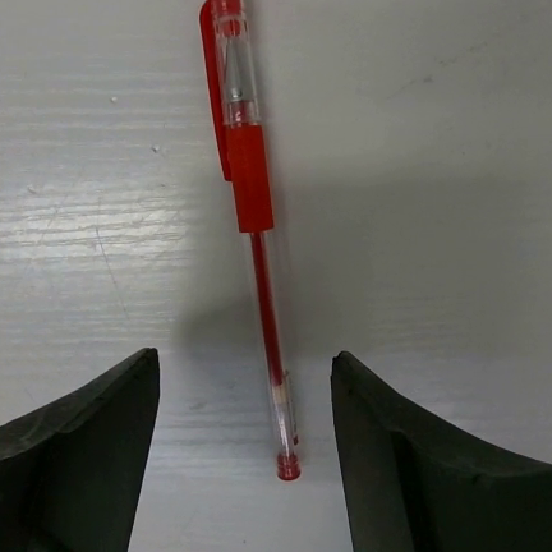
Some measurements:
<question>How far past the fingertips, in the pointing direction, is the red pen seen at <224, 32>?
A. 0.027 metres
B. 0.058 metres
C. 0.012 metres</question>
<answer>B. 0.058 metres</answer>
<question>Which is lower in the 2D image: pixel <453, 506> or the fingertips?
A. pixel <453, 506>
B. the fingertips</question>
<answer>A. pixel <453, 506></answer>
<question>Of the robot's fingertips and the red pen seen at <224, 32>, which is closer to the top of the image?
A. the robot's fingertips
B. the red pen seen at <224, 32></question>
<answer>B. the red pen seen at <224, 32></answer>
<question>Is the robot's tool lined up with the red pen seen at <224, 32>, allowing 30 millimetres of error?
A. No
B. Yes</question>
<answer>A. No</answer>
